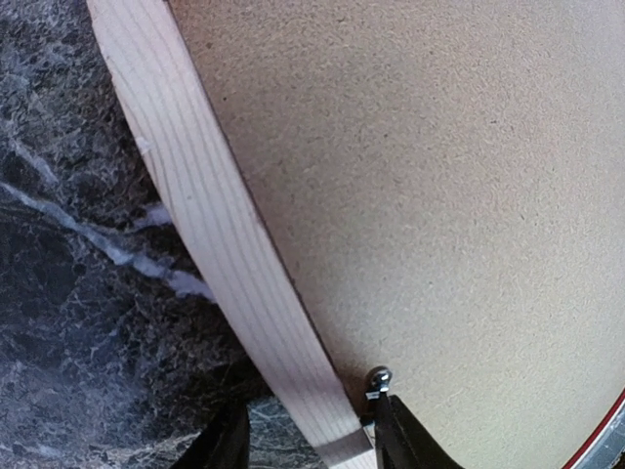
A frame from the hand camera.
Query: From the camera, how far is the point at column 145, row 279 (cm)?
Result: 7.9cm
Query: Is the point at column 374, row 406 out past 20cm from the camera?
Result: no
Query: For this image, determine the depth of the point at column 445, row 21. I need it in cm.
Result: 9.0cm
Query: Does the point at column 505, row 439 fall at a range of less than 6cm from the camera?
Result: no
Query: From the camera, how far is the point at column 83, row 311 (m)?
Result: 0.075m
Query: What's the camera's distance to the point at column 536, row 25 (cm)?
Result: 10.2cm
